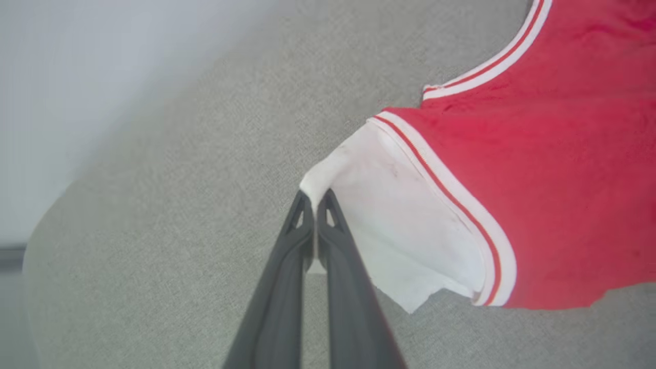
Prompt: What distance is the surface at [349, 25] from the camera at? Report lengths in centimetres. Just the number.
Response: 25.5

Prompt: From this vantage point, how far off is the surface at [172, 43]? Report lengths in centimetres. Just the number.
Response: 38.8

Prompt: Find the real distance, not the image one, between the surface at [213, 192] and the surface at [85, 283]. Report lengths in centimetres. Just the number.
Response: 17.5

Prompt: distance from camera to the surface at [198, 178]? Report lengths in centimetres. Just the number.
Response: 24.5

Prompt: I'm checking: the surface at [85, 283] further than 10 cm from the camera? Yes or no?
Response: Yes.

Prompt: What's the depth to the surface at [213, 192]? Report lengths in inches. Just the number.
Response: 9.3

